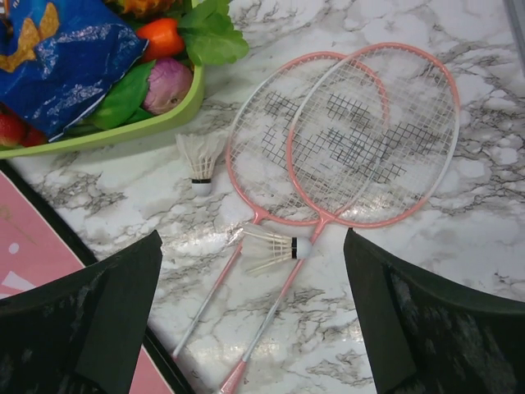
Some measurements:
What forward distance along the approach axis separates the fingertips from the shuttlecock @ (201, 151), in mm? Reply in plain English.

That'd be 231 mm.

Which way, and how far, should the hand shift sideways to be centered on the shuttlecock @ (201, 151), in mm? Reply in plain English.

73 mm left to line up with the shuttlecock @ (201, 151).

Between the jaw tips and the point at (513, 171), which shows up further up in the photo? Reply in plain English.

In the photo, the point at (513, 171) appears further up.

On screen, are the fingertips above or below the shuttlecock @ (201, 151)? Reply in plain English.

In the picture, the fingertips are below the shuttlecock @ (201, 151).

